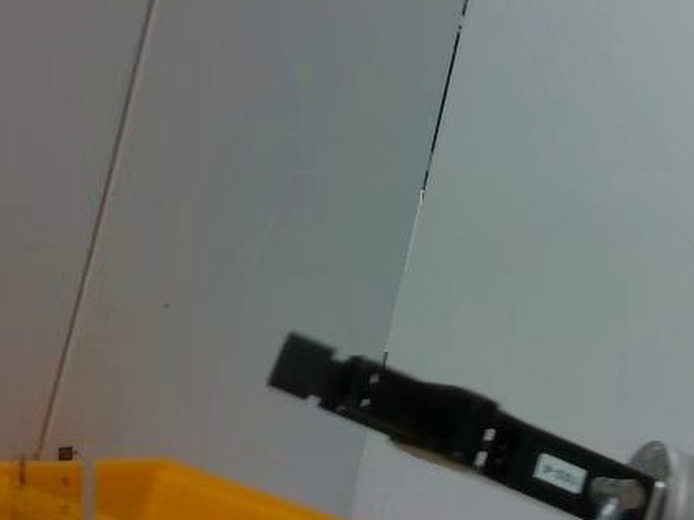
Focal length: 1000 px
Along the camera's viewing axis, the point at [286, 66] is 27 inches out.
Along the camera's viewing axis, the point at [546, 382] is 33 inches out.
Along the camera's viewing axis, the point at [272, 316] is 29 inches out.
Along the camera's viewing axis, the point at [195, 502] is 23 inches out.
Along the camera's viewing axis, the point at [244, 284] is 27 inches out.
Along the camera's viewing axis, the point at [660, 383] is 31 inches out.
